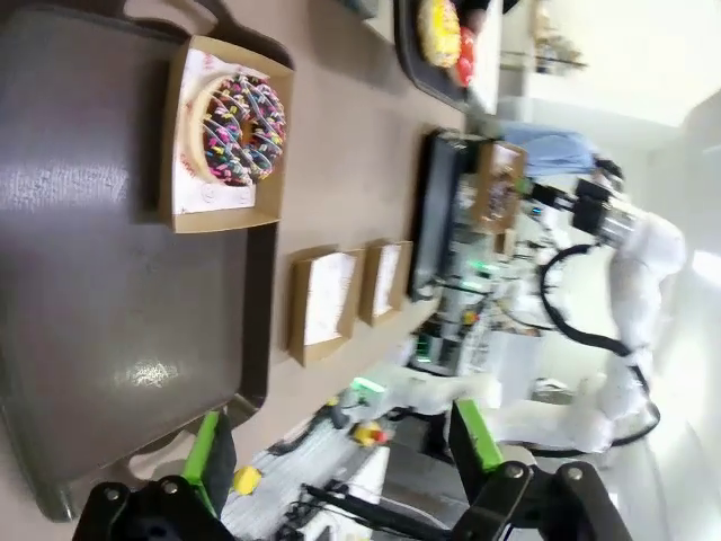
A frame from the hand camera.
Out of point (x=56, y=479) and point (x=670, y=196), the one further from the camera is point (x=670, y=196).
Of point (x=397, y=99) and point (x=290, y=486), the one with the larger depth is point (x=290, y=486).
The distance from point (x=56, y=479) to point (x=274, y=234) is 30.4 cm.
Between point (x=130, y=171) and point (x=331, y=156), the more distant from the lens is point (x=331, y=156).
Point (x=331, y=156) and point (x=397, y=99) are 22.2 cm apart.
As far as I can tell, point (x=274, y=234) is 39.2 cm from the camera.
Going straight from point (x=130, y=171) to point (x=290, y=486) covers 88.1 cm.
